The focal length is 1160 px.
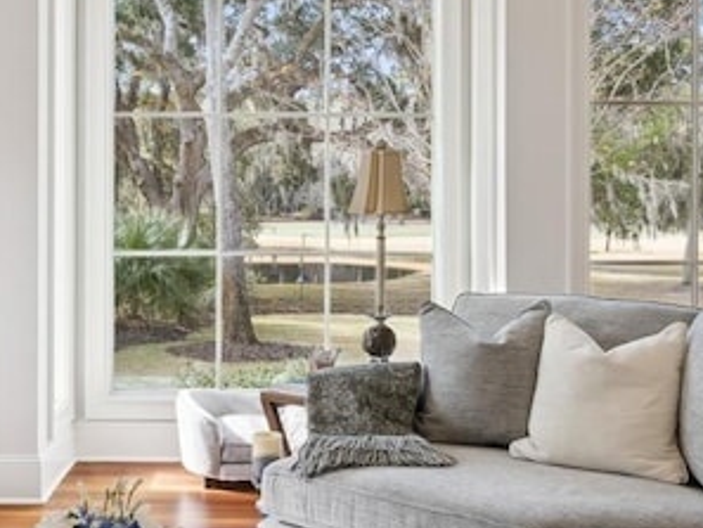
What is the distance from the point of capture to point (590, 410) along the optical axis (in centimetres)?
329

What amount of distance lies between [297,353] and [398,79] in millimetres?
1320

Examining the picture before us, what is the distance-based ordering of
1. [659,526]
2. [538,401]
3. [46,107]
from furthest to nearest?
[46,107] > [538,401] > [659,526]

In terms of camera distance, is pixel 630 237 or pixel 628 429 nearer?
pixel 628 429

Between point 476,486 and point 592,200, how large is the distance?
1.86 metres

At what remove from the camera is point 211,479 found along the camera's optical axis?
4.72m

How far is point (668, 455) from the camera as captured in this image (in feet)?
10.6

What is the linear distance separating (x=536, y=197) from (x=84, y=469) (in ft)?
7.32

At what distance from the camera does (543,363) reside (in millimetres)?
3486

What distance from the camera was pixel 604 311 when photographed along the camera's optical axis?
142 inches

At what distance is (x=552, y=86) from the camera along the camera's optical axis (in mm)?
4434

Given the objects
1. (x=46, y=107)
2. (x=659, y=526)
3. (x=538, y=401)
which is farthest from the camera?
(x=46, y=107)

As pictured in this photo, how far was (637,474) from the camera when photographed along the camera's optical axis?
3220mm

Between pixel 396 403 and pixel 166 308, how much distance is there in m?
1.90

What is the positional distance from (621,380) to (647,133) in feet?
5.48

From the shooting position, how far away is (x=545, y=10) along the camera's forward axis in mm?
4415

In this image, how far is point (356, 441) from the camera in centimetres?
341

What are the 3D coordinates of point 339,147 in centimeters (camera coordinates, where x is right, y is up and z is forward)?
(-5, 52, 517)

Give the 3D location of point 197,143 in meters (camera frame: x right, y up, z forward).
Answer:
(-0.69, 0.54, 5.15)

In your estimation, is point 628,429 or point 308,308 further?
point 308,308

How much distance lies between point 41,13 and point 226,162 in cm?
113

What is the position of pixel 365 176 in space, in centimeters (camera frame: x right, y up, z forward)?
(5, 33, 434)

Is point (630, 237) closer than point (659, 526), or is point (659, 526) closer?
point (659, 526)
